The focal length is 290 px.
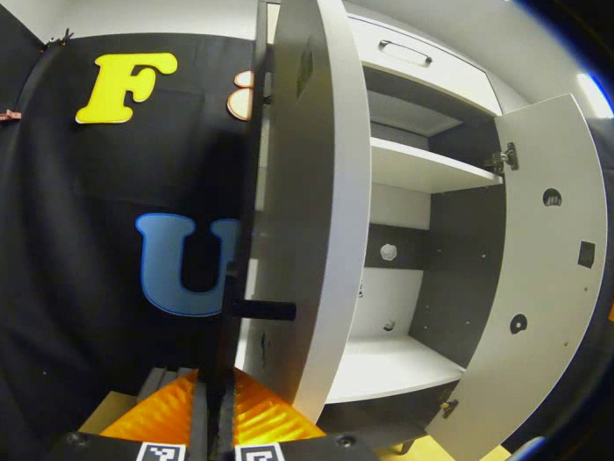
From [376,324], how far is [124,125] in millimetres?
942

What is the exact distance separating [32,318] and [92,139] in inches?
25.27

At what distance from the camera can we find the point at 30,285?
48.2 cm

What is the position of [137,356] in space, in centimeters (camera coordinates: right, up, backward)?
(-47.0, -43.4, -63.7)

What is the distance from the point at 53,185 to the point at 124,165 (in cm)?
21.6

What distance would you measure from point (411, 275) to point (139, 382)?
0.897 m

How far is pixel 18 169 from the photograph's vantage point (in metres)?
0.450

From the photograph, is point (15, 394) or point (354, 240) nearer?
point (354, 240)

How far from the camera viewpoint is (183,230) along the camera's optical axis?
67.4cm

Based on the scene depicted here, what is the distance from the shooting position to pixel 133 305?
0.632m

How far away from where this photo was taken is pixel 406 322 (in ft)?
2.525

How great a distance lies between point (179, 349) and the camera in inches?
26.69

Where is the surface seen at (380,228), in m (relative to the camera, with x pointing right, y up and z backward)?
(0.194, 0.006, -0.722)

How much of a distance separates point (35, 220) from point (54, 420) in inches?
34.54

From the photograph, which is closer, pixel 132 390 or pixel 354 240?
pixel 354 240

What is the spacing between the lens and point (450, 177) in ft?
1.710

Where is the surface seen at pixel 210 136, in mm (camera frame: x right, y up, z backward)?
(-244, 294, -691)

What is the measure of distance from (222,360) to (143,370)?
800 mm

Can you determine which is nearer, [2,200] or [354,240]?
[354,240]

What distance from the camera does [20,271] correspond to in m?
0.464

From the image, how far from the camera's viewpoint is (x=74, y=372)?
547 mm
